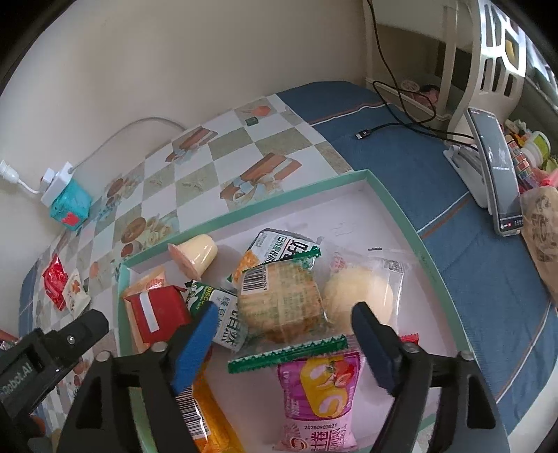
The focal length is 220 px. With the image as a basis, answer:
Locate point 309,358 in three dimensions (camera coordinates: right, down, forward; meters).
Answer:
(0.015, 0.062, 0.107)

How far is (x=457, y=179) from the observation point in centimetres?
20.7

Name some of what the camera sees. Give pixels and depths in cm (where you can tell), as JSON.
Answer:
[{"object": "white rack", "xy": [488, 56]}, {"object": "green-rimmed white tray", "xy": [429, 258], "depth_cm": 14.4}, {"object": "stand", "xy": [469, 179]}]

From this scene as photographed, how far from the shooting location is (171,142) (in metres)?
0.343

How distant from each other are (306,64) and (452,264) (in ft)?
1.505

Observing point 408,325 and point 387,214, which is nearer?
point 408,325

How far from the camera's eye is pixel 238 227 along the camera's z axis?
21.2 cm

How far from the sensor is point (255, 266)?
0.168 meters

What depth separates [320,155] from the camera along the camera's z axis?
0.253 m

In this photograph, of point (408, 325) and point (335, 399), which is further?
point (408, 325)

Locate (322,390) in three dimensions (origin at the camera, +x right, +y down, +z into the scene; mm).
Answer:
(21, 77, 94)

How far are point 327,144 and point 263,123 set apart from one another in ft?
0.414

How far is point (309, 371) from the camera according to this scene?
0.100m

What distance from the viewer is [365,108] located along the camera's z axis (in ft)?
0.986

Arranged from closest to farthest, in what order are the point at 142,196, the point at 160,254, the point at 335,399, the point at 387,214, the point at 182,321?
1. the point at 335,399
2. the point at 182,321
3. the point at 387,214
4. the point at 160,254
5. the point at 142,196

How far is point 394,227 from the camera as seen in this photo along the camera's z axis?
0.182 m

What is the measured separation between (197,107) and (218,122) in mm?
71

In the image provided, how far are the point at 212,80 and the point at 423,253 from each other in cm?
43.7
